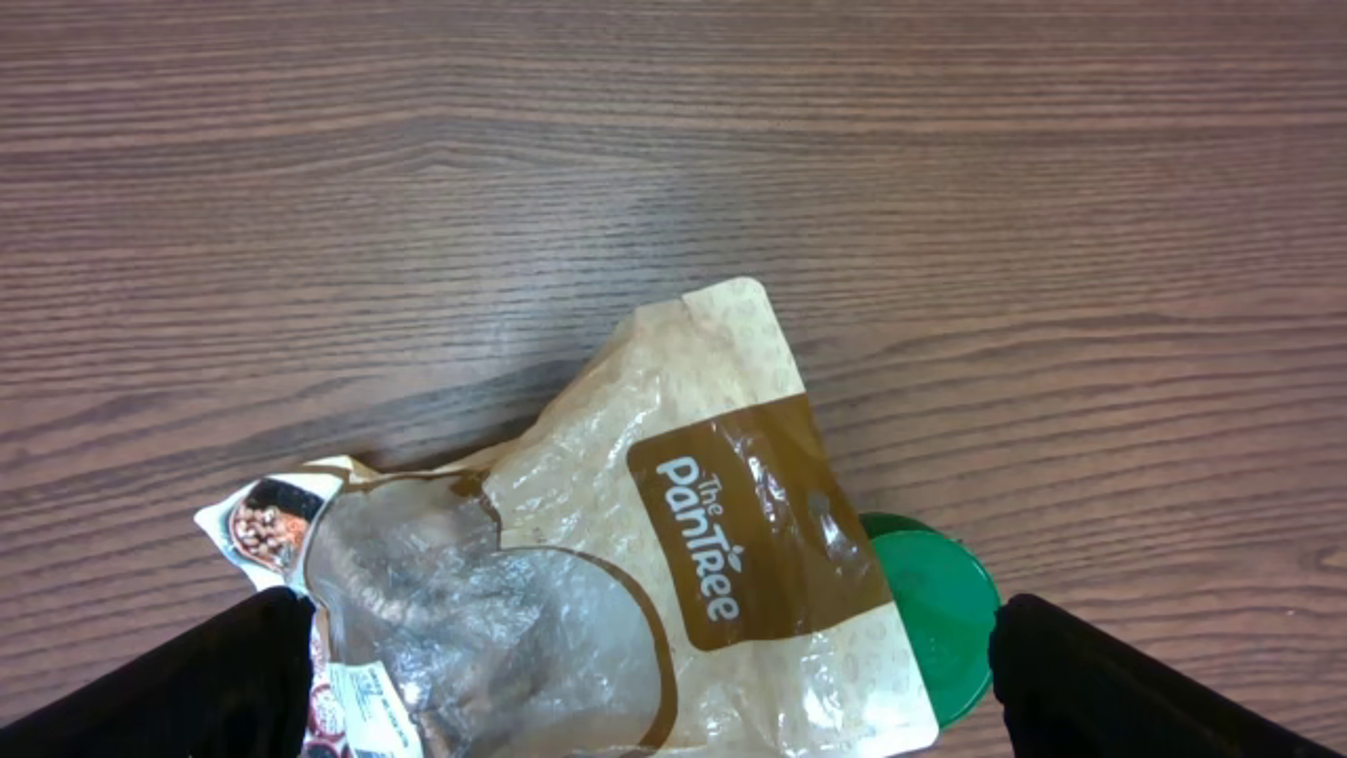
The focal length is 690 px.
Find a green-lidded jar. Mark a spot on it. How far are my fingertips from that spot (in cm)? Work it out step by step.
Where the fingertips would meet: pixel (666, 627), depth ≈ 9.5 cm
Green-lidded jar: pixel (941, 586), depth ≈ 21.0 cm
Ahead = object depth - fingertip depth = 21.0 - 9.5 = 11.5 cm
Right of the fingertips ≈ 8.5 cm
Down from the fingertips ≈ 3.0 cm
Total distance = sqrt(ahead^2 + right^2 + down^2) = sqrt(11.5^2 + 8.5^2 + 3.0^2) = 14.6 cm
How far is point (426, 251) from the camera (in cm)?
27.0
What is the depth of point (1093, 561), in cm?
30.5
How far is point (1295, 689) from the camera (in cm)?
31.8
